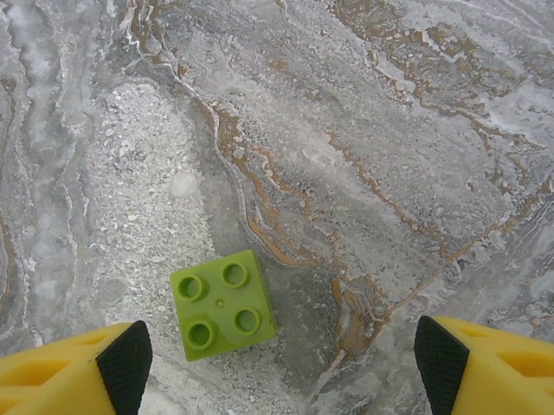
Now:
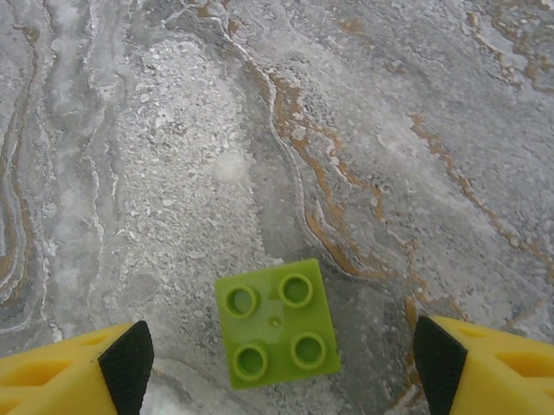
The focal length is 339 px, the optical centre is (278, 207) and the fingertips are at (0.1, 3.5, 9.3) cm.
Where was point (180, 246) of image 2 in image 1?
[144, 253]
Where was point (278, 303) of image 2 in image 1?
[221, 287]
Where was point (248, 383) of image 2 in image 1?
[199, 353]
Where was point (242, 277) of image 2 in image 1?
[191, 269]
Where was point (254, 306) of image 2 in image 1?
[201, 290]
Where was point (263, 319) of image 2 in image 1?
[210, 301]
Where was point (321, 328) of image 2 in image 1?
[256, 303]
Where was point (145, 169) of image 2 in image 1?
[112, 191]
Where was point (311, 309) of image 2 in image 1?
[246, 288]
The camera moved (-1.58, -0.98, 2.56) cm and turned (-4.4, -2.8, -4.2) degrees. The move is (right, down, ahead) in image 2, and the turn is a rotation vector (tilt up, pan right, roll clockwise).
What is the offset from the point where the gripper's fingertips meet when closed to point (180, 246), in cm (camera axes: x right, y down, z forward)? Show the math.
In image 1: (144, 253)
Lens distortion: small
Corrected for the turn = (144, 253) rotated by (4.4, 2.8, 4.2) degrees = (162, 217)
Shift in y = 217 − 246 = -29 px
Pixels from centre = 217 − 207 = 10 px
Depth = (focal length × move down − pixels from centre × move ahead) ÷ shift = (339 × (-0.98) − 10 × 2.56) ÷ (-29) = (-332.22 − 25.6) ÷ (-29) = -357.82 ÷ (-29) = 12.3 cm
Right of the camera = (x − centre x) × depth ÷ focal length = (180 − 278) × 12.3 ÷ 339 = -3.6 cm
Down from the camera = (y − centre y) × depth ÷ focal length = (246 − 207) × 12.3 ÷ 339 = 1.4 cm
Offset = (right, down, depth) − fingertips = (-3.6, 1.4, 12.3) − (0.1, 3.5, 9.3) = (-3.7, -2.1, 3.0) cm
Between the fingers? no
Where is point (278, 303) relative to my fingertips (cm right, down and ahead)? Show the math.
In image 1: (221, 287)
Lens distortion: small
Corrected for the turn = (221, 287) rotated by (4.4, 2.8, 4.2) degrees = (234, 256)
Shift in y = 256 − 303 = -47 px
Pixels from centre = 256 − 207 = 49 px
Depth = (focal length × move down − pixels from centre × move ahead) ÷ shift = (339 × (-0.98) − 49 × 2.56) ÷ (-47) = (-332.22 − 125.44) ÷ (-47) = -457.66 ÷ (-47) = 9.7 cm
Right of the camera = (x − centre x) × depth ÷ focal length = (278 − 278) × 9.7 ÷ 339 = 0.0 cm
Down from the camera = (y − centre y) × depth ÷ focal length = (303 − 207) × 9.7 ÷ 339 = 2.7 cm
Offset = (right, down, depth) − fingertips = (0.0, 2.7, 9.7) − (0.1, 3.5, 9.3) = (-0.1, -0.8, 0.4) cm
Between the fingers? maybe
